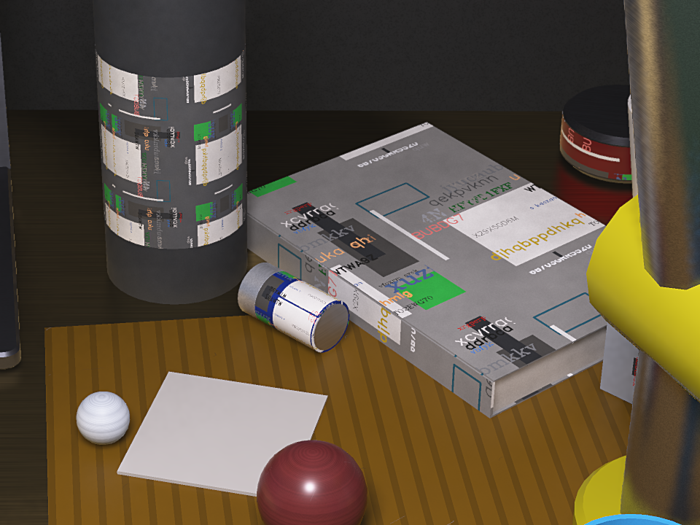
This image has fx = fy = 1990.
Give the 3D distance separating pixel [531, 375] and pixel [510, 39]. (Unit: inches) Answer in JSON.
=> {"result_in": 19.7}
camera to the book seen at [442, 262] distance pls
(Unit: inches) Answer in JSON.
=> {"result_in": 47.6}
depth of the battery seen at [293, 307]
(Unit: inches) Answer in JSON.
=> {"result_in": 45.8}
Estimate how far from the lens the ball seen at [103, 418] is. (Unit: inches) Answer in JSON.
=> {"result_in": 42.4}
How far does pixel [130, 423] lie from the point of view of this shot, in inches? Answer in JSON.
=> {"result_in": 43.7}
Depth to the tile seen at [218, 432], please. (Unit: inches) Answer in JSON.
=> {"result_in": 43.4}
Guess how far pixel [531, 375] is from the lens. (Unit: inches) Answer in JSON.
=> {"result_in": 44.6}
